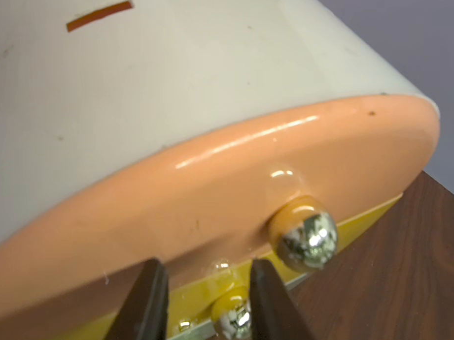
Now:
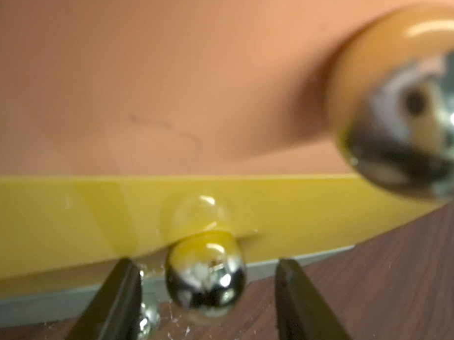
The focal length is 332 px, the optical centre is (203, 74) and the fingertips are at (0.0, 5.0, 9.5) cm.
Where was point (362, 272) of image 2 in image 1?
[350, 274]
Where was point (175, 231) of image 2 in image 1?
[212, 296]
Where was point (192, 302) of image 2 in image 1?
[231, 336]
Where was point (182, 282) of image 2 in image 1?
[222, 325]
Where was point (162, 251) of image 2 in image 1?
[207, 309]
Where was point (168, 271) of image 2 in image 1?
[213, 319]
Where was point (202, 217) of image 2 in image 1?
[226, 282]
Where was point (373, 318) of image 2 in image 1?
[365, 310]
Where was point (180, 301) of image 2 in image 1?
[224, 336]
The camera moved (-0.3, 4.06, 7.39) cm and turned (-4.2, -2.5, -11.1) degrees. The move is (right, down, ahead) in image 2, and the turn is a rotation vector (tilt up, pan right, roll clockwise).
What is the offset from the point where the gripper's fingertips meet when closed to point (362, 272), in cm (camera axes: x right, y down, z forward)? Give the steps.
Match in image 1: (350, 274)
Lens distortion: small, but non-square pixels can throw off triangulation
Depth by eye ~ 27.5 cm
Right of the camera ~ 13.2 cm
Down from the camera ~ 15.3 cm
Offset = (right, down, depth) - fingertips = (13.2, 15.3, 27.5) - (0.0, 5.0, 9.5) = (13.2, 10.3, 18.0) cm
Would closing now pinch that exact spot? no
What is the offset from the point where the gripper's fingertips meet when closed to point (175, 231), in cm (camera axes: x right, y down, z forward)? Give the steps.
Match in image 1: (212, 296)
Lens distortion: small, but non-square pixels can throw off triangulation
Depth by eye ~ 9.5 cm
Right of the camera ~ -0.8 cm
Down from the camera ~ 4.2 cm
Offset = (right, down, depth) - fingertips = (-0.8, 4.2, 9.5) - (0.0, 5.0, 9.5) = (-0.8, -0.8, 0.0) cm
Would closing now pinch that exact spot? yes
